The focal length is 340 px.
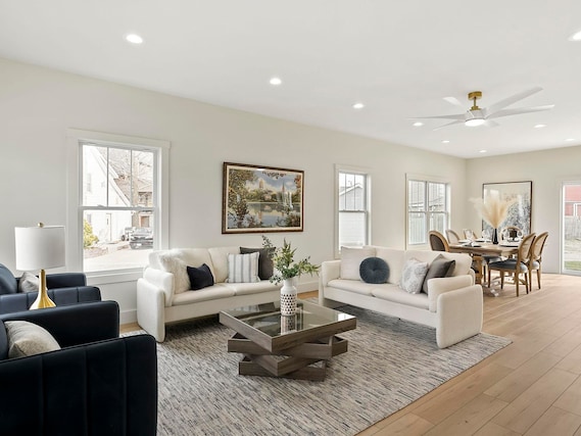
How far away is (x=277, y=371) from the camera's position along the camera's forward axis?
103 inches

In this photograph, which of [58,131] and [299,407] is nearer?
[299,407]

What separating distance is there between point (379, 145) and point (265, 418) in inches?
228

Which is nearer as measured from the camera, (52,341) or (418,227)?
(52,341)

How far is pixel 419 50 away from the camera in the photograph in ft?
10.2

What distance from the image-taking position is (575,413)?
2296 mm

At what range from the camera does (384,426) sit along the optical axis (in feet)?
7.12

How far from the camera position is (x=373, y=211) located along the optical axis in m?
6.86

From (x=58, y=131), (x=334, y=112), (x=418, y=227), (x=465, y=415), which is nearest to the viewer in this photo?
(x=465, y=415)

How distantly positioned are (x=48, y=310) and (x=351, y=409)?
6.91 ft

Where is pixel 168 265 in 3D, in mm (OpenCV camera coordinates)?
(-1344, 532, 3831)

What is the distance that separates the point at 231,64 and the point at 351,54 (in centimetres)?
121

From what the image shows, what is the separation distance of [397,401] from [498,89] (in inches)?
142

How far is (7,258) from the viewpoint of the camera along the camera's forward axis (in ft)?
11.4

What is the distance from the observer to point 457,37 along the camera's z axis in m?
2.87

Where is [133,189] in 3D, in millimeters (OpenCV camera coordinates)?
(-1946, -354, 4290)

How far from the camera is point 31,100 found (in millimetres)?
3573

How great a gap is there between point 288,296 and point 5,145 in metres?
3.17

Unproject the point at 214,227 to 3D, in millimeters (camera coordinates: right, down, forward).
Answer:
(-1056, 129, 4836)

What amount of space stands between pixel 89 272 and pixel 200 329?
1.44 m

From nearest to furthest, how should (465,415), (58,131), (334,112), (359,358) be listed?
1. (465,415)
2. (359,358)
3. (58,131)
4. (334,112)

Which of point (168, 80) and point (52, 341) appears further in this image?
point (168, 80)

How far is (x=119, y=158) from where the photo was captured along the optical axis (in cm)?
420
